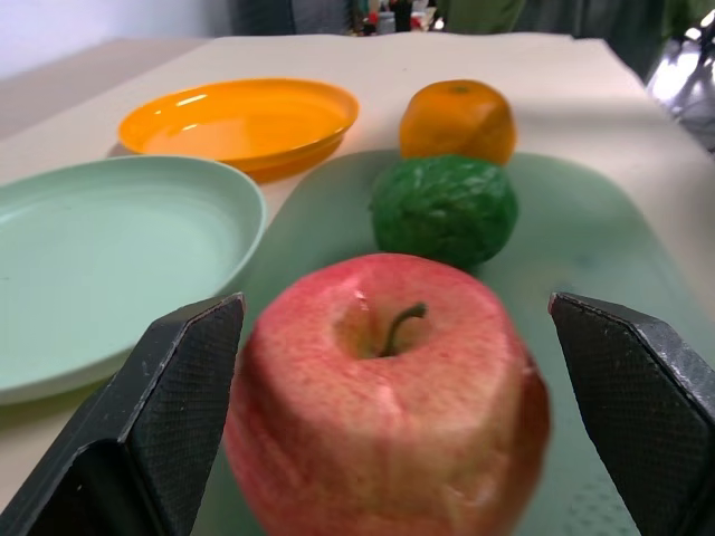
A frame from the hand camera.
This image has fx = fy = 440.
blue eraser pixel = Can't see any blue eraser
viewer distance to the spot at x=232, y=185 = 0.260 meters
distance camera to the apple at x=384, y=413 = 0.080 meters
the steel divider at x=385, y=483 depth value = Not in this picture
